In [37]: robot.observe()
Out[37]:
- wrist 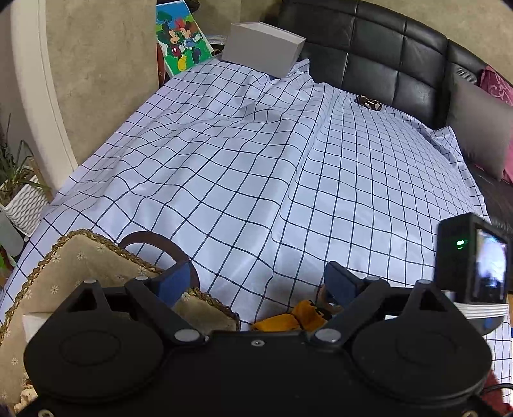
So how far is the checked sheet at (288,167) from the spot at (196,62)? Around 57.0 cm, point to point.
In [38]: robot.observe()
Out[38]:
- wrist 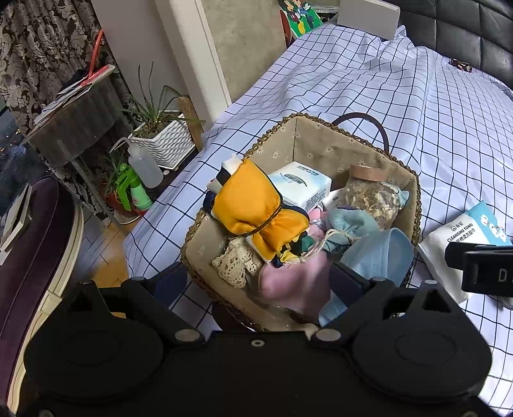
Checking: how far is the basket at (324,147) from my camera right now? It's 28.3 cm away.
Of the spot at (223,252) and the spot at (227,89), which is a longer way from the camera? The spot at (227,89) is further.
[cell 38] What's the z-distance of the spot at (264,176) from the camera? Estimated at 18.2 cm.
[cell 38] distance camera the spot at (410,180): 24.4 cm or so.
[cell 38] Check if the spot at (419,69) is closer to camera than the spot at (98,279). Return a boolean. True
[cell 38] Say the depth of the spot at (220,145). Maybe 35.3 cm.
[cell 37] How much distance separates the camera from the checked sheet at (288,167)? Its depth is about 35.8 cm.
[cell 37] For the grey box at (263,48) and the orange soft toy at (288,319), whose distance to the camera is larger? The grey box is farther.
